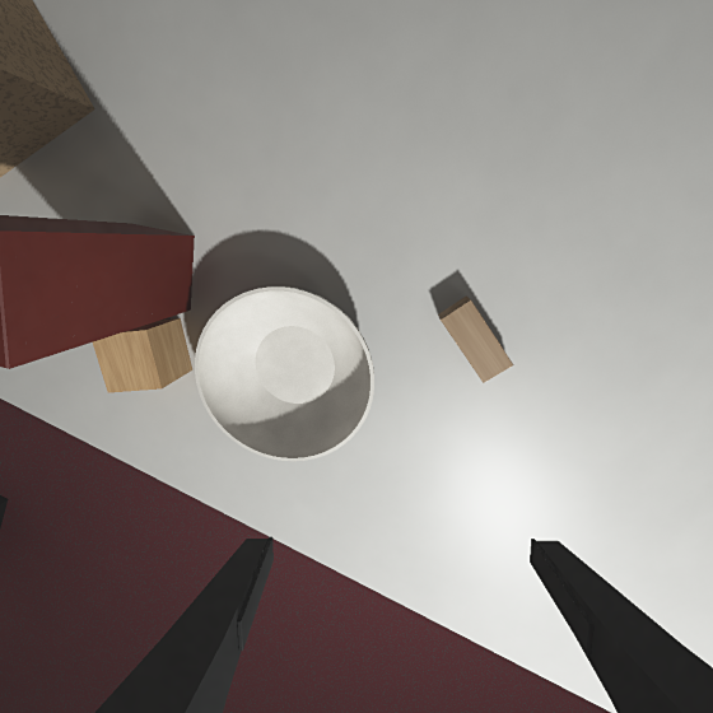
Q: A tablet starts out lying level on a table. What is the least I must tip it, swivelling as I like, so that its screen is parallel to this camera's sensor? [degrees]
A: 18 deg.
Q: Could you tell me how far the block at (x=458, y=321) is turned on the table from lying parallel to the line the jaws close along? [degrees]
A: 54 deg.
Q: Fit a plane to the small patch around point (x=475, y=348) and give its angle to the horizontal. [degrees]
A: 0 deg.
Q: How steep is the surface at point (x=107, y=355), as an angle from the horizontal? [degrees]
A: 0 deg.
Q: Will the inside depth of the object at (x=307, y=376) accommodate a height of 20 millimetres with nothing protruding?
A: Yep.
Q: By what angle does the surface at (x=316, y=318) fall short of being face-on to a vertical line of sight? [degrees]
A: 31 deg.
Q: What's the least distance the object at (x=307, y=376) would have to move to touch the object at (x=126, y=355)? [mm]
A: 24 millimetres.
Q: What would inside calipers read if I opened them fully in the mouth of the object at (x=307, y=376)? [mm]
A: 131 millimetres.
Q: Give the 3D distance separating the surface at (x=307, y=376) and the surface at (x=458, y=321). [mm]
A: 129 millimetres.
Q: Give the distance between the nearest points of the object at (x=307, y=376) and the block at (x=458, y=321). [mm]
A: 56 millimetres.
